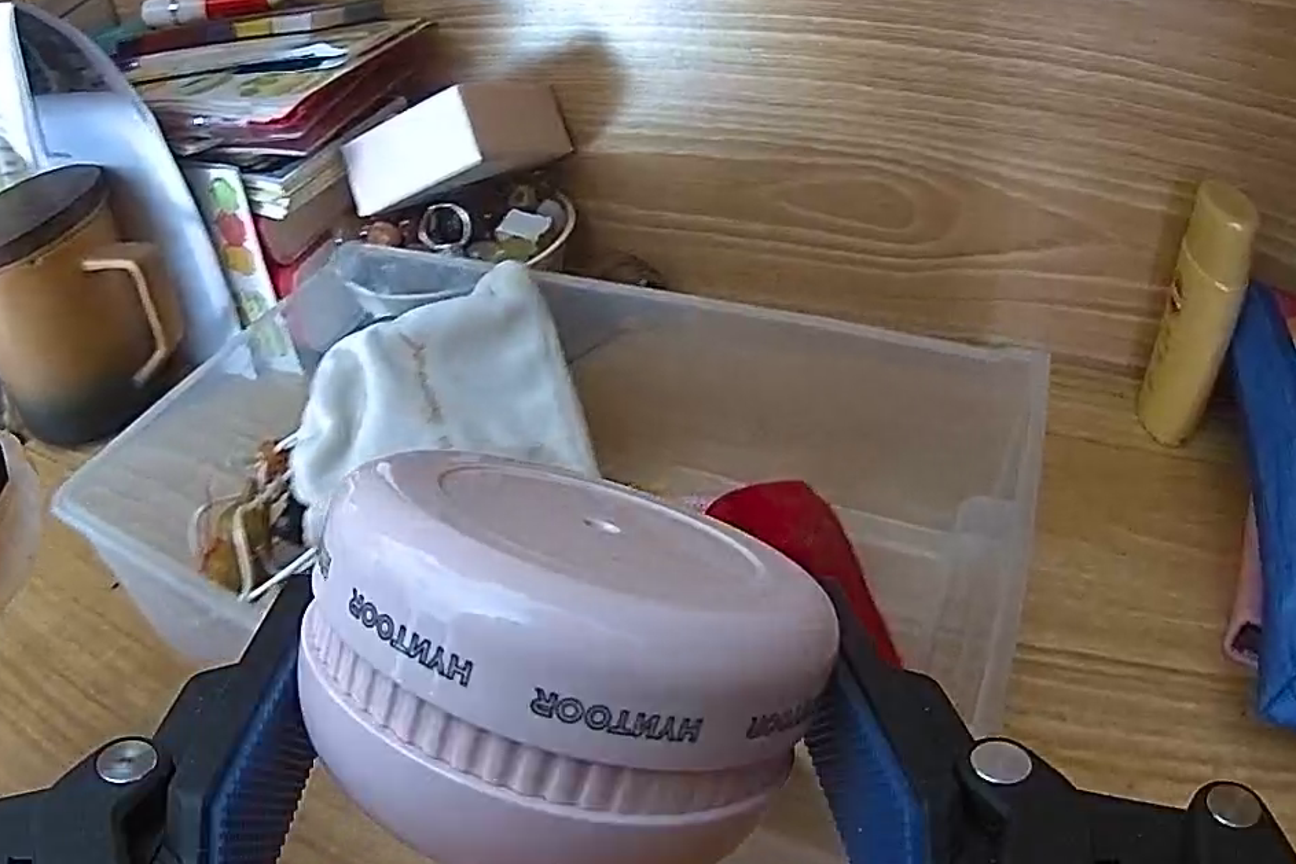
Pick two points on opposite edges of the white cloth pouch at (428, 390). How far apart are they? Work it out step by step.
True size ~ 8.7 cm
Edges: (301, 420), (565, 358)
Size in the image = sqrt((565 - 301)**2 + (420 - 358)**2) = 271 px
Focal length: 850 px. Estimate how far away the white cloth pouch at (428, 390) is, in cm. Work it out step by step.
Depth = focal length * true size / size in the image = 850 * 8.7 / 271 = 27.3 cm
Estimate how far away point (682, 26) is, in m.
0.330
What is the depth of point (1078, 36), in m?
0.255
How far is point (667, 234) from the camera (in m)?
0.391
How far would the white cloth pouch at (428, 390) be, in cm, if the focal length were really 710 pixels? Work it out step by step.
Depth = focal length * true size / size in the image = 710 * 8.7 / 271 = 22.8 cm
